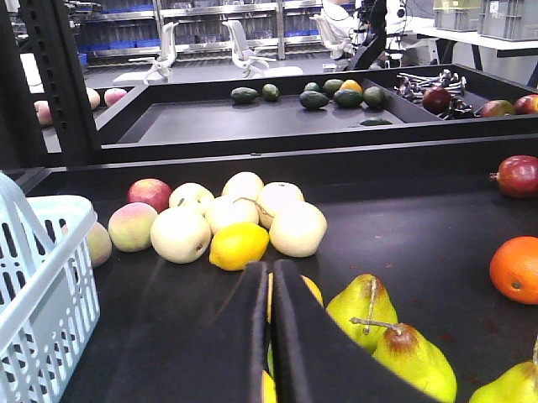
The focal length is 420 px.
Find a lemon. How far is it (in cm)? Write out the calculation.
Pixel: (239, 243)
Edges: (210, 246), (266, 246)
Size in pixels = 266 - 210 = 56 px
Physical size ~ 8.0 cm
Distance = focal length * physical size / size in pixels = 420 * 8.0 / 56 = 60.0 cm
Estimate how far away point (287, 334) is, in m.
0.08
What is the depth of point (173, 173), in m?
0.82
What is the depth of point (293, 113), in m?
1.36
